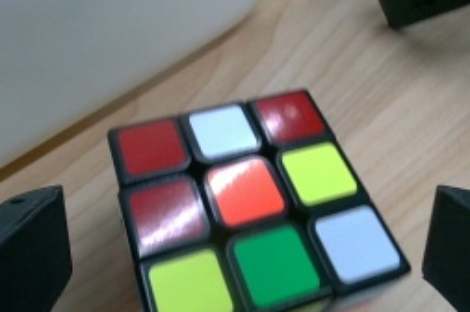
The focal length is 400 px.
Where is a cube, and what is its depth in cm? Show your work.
Location: (259, 227)
Edge pixels: (135, 265), (349, 165)
Size in the image = √((349 − 135)² + (265 − 165)²) = 236 px
Physical size ≈ 5.5 cm
Depth = focal length × physical size / size in the image = 400 × 5.5 / 236 = 9.3 cm
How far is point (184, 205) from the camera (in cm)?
9.0
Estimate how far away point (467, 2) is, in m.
0.181
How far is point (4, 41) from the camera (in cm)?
12.2
